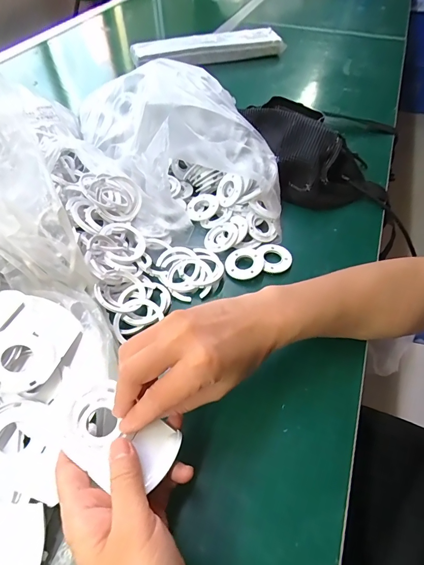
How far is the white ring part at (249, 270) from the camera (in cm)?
40.0
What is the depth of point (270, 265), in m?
0.41
